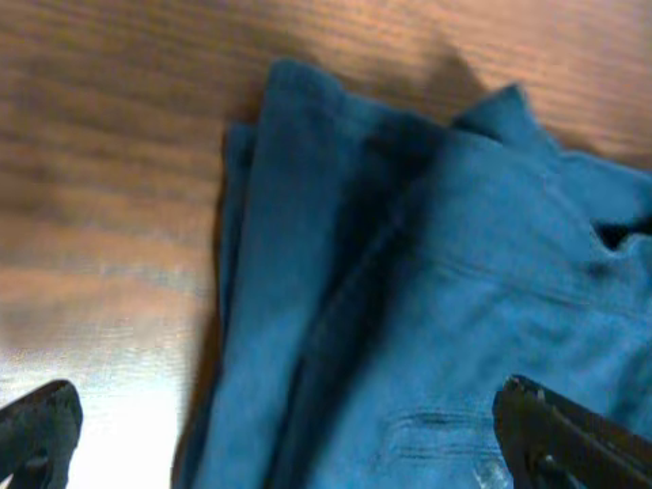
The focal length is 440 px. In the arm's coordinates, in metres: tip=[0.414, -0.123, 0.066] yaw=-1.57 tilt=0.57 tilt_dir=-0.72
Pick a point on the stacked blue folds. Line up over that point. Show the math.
Stacked blue folds: at (435, 272)
Going straight down, the gripper lands at: (207, 329)
Gap right in the picture ≈ 0.093 m
Gap up in the picture ≈ 0.019 m
Picture right, in the arm's axes = (cos(yaw), sin(yaw)) = (cos(-1.57), sin(-1.57)) = (0.001, -1.000)
Picture up, in the arm's axes = (-sin(yaw), cos(yaw)) = (1.000, 0.001)
Move = gap right × picture right + gap up × picture up = 0.093 × (0.001, -1.000) + 0.019 × (1.000, 0.001) = (0.019, -0.093) m
Target = tip + move = (0.414, -0.123) + (0.019, -0.093) = (0.433, -0.216) m
Length of the move = √(0.019² + (-0.093)²) = 0.095 m
Lined up to begin with (within 0.02 m)? 0.095 ≥ 0.02, so no
